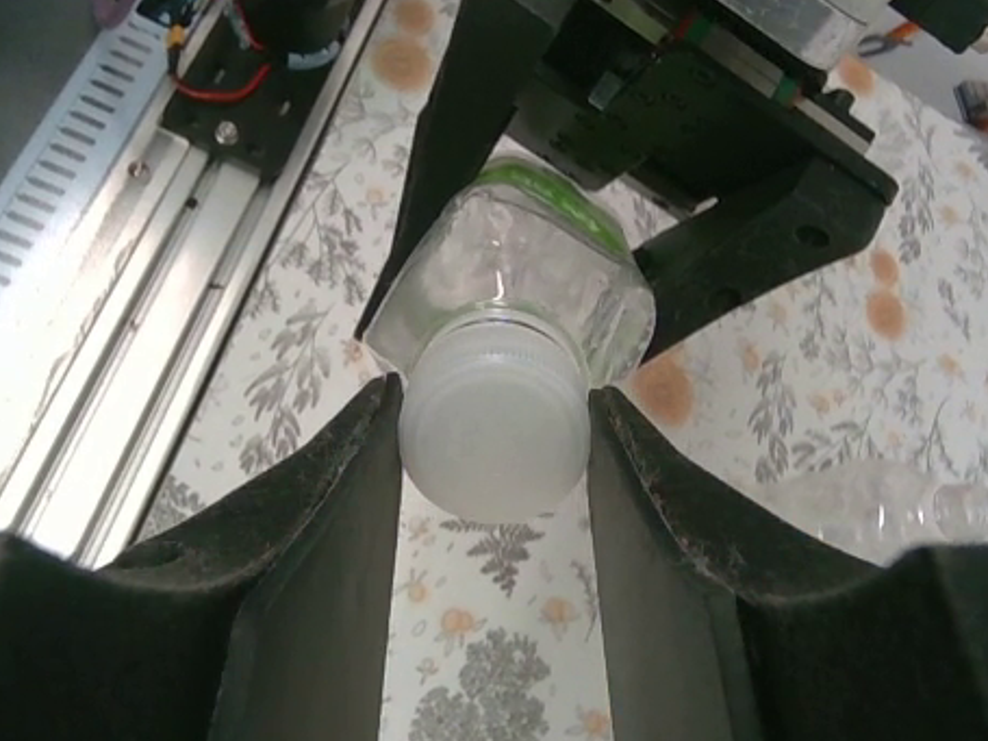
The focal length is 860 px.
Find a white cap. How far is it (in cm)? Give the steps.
Location: (494, 416)
Opposite edges: (495, 320), (495, 522)
Size in pixels = 522 - 320 = 202 px
Real size ~ 3.4 cm
Distance from the camera = focal length * real size / size in pixels = 860 * 3.4 / 202 = 14.5 cm
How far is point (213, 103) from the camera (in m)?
0.476
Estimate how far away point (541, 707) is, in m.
0.450
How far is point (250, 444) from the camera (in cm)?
43.4
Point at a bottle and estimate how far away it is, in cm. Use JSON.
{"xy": [517, 309], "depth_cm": 15.6}
